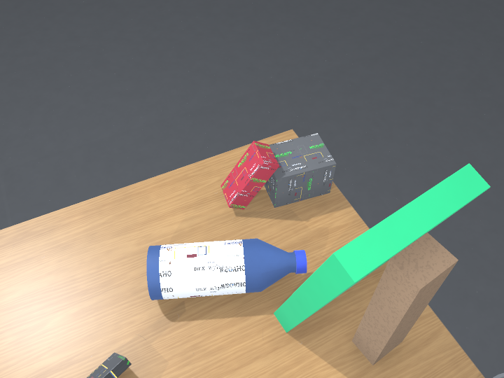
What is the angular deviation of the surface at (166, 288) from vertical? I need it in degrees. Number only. 25
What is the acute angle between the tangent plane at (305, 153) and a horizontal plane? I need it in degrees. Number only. 0
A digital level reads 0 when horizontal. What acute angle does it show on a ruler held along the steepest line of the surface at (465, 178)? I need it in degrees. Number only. 15
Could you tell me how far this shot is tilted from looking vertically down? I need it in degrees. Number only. 39
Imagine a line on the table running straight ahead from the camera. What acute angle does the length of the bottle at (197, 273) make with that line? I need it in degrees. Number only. 85
